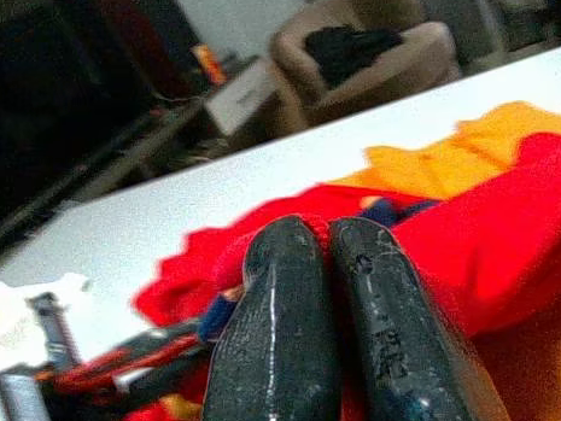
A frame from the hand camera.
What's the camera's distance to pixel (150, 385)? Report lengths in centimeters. roughly 26.1 cm
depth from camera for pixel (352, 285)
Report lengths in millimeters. roughly 74 mm
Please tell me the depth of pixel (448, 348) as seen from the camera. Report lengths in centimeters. roughly 6.1 cm
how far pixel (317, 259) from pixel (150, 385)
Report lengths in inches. roughly 8.5 in
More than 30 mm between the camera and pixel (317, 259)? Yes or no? yes
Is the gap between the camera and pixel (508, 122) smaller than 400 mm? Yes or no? no
